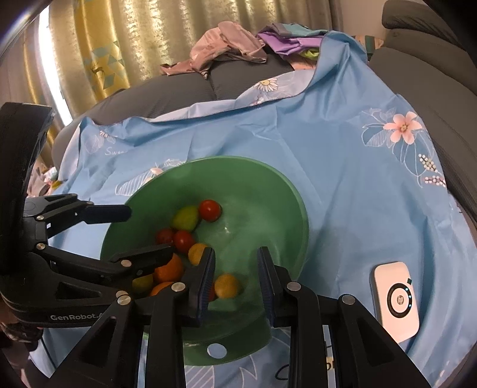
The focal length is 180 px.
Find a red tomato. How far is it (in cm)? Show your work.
Position in the image: (209, 209)
Edge pixels: (201, 202), (218, 218)
Size in pixels = √((218 - 201)² + (218 - 202)²) = 23 px
Real size ≈ 3.1 cm
Depth = focal length · real size / size in pixels = 180 · 3.1 / 23 = 24.3 cm
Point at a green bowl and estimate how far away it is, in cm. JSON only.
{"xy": [262, 206], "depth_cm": 21.5}
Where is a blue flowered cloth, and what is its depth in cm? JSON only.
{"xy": [357, 151], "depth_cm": 32.7}
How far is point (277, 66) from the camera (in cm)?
45.9
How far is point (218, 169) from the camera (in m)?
0.224
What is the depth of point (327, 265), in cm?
18.0
